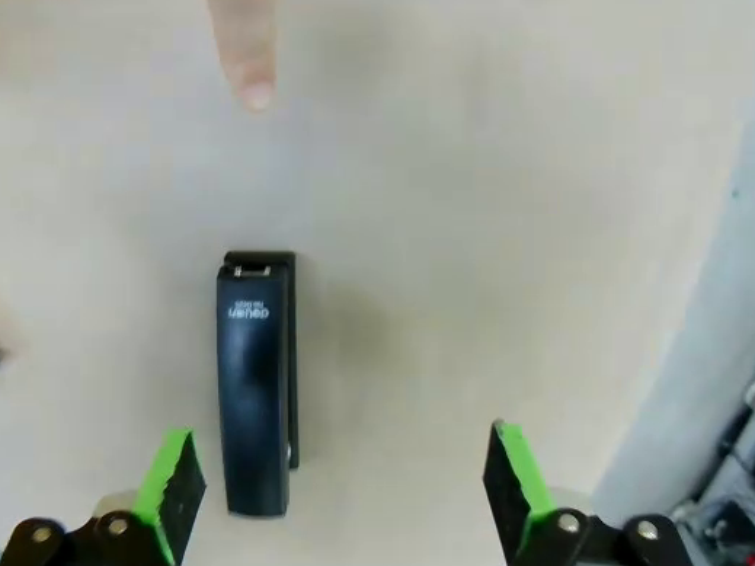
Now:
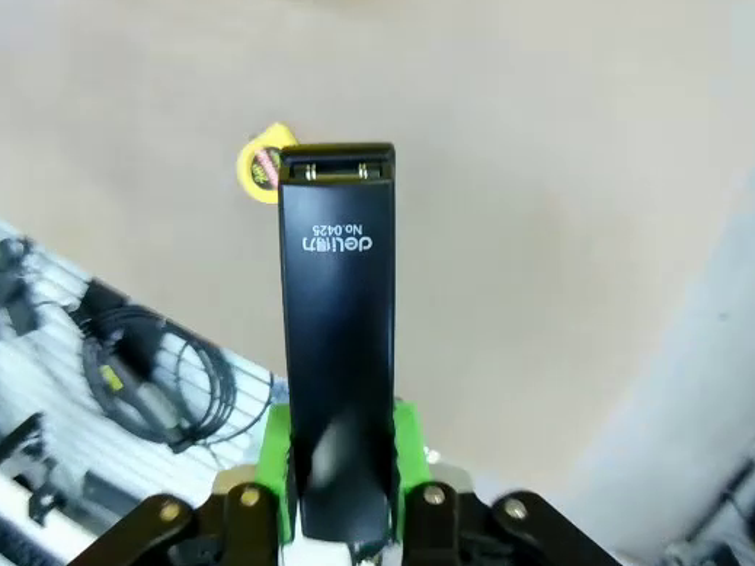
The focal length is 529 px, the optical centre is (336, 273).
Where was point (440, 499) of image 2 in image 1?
on the gripper
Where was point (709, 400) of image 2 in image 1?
[688, 357]
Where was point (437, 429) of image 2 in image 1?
out of view
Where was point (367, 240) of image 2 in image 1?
moved
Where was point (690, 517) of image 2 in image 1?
[691, 476]
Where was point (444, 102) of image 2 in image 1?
[128, 188]
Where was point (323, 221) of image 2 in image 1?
moved
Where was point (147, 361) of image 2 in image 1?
out of view
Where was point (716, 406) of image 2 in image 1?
[698, 361]
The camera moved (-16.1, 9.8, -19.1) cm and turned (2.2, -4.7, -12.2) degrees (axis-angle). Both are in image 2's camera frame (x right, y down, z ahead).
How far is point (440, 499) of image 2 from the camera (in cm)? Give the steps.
Match in image 1: it moves with the camera, so can't triangulate
Depth by eye: about 10.2 cm
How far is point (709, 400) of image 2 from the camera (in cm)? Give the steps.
Match in image 1: (688, 357)
Lens distortion: too large to triangulate
Depth by eye: about 135.8 cm
